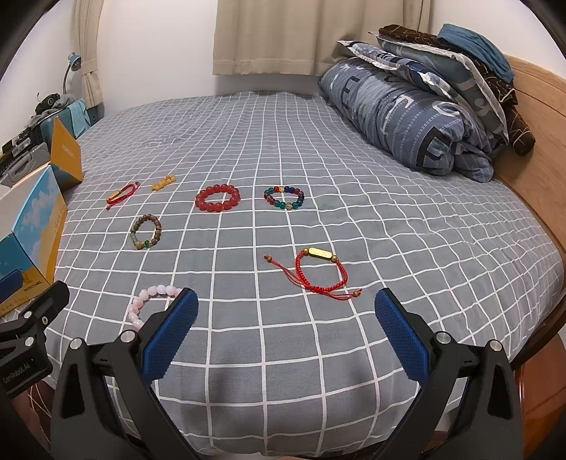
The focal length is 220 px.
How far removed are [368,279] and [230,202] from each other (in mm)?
231

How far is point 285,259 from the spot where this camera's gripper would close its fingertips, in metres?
0.132

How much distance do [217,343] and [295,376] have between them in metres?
0.075

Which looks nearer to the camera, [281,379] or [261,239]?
[281,379]

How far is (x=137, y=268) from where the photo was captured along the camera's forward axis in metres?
0.224

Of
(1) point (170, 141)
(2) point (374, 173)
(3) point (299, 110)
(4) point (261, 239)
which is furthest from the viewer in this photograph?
(3) point (299, 110)

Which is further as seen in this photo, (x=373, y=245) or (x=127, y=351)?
(x=373, y=245)

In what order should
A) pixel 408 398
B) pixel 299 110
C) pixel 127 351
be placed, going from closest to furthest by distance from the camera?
pixel 127 351 < pixel 408 398 < pixel 299 110

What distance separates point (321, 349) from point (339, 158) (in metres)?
0.462

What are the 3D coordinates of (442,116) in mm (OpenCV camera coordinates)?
(375, -276, 380)

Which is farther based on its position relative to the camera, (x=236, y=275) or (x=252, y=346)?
(x=236, y=275)

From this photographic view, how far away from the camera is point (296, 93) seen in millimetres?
1065

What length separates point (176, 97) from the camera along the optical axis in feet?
3.235

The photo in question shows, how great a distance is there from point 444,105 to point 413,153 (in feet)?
0.548

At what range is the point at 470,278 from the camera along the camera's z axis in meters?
0.231

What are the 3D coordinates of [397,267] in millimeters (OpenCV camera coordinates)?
(140, 48, 254)

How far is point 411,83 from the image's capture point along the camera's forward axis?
486 millimetres

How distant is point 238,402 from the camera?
131 mm

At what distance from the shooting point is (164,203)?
1.074 ft

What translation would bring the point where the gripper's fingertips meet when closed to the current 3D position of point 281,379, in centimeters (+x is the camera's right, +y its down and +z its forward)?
(-0.7, 8.8, 2.1)

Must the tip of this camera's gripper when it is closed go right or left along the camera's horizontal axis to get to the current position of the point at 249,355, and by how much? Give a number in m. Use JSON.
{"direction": "left", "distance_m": 0.035}

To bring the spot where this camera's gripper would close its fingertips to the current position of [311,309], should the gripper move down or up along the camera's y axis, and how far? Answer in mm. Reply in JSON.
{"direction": "down", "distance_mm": 43}

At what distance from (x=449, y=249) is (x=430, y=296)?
112mm

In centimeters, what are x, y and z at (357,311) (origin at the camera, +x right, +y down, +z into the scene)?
(7.1, 8.5, 20.8)

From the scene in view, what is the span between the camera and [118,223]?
27.9 centimetres

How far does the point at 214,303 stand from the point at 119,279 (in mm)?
136

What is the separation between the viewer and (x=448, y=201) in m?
0.376
